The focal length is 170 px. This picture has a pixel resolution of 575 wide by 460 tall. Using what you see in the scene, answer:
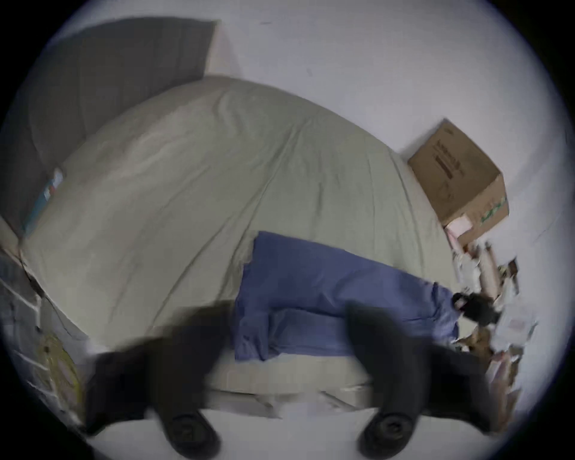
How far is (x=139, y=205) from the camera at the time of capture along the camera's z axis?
0.634 ft

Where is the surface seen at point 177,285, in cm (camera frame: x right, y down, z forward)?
(-13.1, 6.5, 16.9)

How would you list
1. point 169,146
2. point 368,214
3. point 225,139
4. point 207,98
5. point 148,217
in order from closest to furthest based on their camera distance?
point 148,217 → point 169,146 → point 225,139 → point 368,214 → point 207,98

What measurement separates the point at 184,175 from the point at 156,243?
0.13 m

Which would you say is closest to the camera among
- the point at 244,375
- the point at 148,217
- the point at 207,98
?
the point at 244,375

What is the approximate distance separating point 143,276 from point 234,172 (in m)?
0.23

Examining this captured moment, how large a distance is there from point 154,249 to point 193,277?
6.7cm

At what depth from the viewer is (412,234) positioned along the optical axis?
1.469 ft

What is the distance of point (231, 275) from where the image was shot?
20.3cm

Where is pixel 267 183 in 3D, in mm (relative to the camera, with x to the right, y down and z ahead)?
(-38, -91, 314)

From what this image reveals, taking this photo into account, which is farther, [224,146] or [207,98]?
[207,98]

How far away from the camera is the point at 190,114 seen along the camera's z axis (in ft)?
1.19

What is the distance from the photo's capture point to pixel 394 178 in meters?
0.64

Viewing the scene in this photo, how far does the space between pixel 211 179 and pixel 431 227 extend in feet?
2.76

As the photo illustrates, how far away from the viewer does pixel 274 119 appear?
19.39 inches

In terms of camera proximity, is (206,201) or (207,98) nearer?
(206,201)

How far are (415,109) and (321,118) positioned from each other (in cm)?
69.8

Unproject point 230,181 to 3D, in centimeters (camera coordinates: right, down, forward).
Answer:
(-10.2, -8.8, 28.3)

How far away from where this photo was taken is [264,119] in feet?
1.55

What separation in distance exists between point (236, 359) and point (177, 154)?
1.185ft

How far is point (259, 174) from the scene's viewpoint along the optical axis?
1.043ft

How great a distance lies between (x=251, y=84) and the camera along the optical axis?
0.73m

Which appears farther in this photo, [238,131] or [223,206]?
[238,131]
